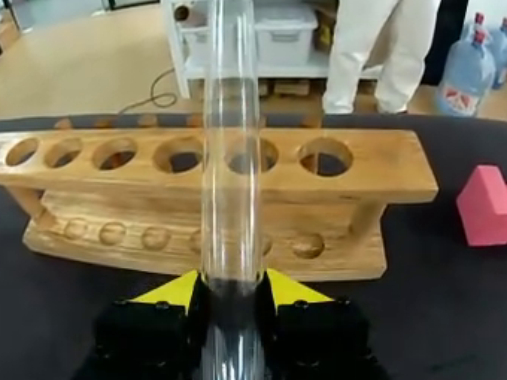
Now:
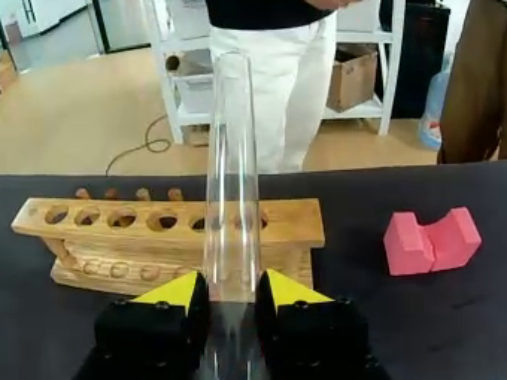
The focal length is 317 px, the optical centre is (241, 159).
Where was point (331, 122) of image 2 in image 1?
hidden
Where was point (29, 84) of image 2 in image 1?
[31, 42]
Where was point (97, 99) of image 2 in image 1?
[102, 55]
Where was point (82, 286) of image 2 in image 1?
[64, 256]
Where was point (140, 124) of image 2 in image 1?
[146, 79]
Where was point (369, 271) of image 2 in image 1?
[440, 240]
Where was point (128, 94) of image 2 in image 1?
[134, 50]
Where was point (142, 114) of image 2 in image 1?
[148, 68]
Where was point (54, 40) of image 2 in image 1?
out of view
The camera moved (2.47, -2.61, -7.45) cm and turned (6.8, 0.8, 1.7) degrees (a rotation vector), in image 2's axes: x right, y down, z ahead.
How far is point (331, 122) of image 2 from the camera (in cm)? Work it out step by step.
Match in image 1: hidden, so can't triangulate
Depth: about 175.8 cm
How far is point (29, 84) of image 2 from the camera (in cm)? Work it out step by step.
Match in image 1: (31, 42)
Lens distortion: too large to triangulate
Depth: about 286.6 cm
